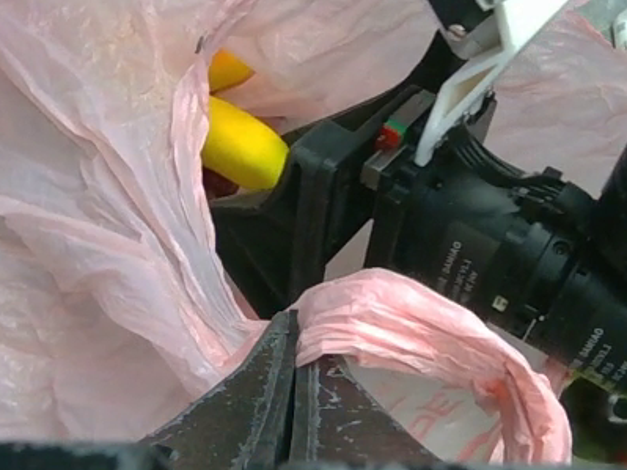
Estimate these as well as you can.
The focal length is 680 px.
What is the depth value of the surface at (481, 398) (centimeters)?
Maybe 11.9 centimeters.
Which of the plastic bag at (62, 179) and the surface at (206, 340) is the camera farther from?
The plastic bag at (62, 179), by depth.
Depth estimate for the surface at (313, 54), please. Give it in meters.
0.312 meters or so.
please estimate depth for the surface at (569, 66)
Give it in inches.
Looks like 10.8 inches.
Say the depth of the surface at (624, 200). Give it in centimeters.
The camera is 18.8 centimeters from the surface at (624, 200).
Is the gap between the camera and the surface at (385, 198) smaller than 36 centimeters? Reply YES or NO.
YES
